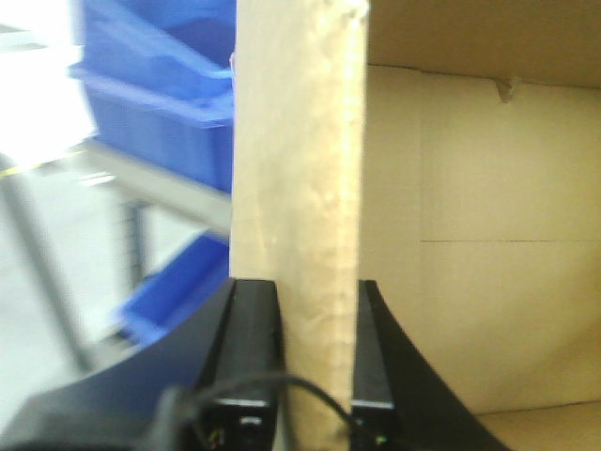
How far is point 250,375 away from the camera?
7.8cm

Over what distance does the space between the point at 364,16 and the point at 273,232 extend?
0.054 metres

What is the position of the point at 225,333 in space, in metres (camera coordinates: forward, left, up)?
(0.089, 0.012, -0.025)

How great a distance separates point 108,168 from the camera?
35.50 inches

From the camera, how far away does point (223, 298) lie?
101 millimetres

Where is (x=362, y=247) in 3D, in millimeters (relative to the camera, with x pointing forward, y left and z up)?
(324, -53, -31)

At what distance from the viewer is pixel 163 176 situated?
32.06 inches

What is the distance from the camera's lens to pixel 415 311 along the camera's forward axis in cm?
33.5

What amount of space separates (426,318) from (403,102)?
15.6 cm

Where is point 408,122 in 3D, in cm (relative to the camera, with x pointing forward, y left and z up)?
(33.5, -8.8, 5.8)

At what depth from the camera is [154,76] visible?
0.717 m

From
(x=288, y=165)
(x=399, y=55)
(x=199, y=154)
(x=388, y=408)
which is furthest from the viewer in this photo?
(x=199, y=154)

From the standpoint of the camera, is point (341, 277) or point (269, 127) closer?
point (341, 277)

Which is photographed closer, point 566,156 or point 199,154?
point 566,156

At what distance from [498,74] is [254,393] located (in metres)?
0.338

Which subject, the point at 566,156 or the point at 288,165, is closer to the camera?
the point at 288,165

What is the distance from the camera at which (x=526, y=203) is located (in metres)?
0.355

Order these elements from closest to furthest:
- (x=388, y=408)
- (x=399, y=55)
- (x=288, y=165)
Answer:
(x=388, y=408) → (x=288, y=165) → (x=399, y=55)

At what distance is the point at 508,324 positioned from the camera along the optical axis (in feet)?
1.136

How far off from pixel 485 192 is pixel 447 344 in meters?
0.115

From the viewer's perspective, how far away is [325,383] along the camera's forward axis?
74 millimetres

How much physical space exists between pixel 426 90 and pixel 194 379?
1.019 ft

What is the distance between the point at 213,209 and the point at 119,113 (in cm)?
23.5
